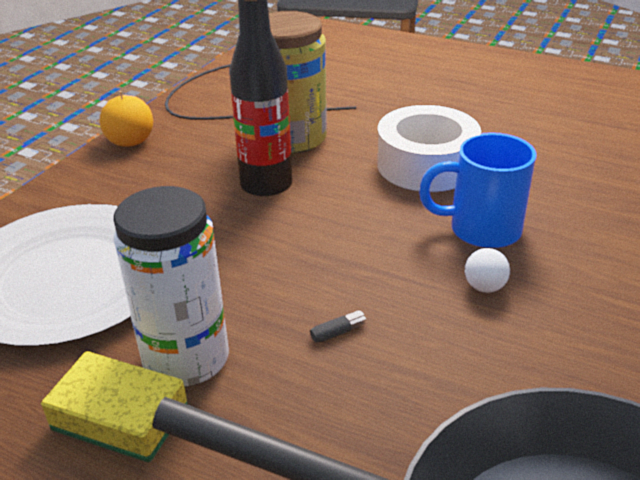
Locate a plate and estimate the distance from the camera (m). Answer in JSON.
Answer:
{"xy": [60, 276], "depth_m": 0.710}

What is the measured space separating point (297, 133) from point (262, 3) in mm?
194

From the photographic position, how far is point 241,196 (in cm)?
82.3

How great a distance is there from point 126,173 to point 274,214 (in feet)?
0.655

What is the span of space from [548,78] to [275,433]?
2.356ft

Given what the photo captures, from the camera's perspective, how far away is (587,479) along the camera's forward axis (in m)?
0.517

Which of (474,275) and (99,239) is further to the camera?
(99,239)

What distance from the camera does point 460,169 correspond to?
0.718m

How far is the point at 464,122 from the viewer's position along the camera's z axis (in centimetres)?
85.1

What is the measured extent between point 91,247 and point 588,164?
566mm

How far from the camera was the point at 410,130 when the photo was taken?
0.881m

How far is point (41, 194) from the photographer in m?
0.835

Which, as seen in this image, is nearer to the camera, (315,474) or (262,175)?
(315,474)

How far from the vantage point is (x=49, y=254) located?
73.8 centimetres

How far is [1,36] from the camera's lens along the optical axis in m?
3.392

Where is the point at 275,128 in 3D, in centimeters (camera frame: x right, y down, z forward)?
(-4.7, -11.7, 77.7)

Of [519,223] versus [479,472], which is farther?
[519,223]

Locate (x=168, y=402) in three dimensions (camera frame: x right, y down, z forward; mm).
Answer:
(-100, 108, 489)
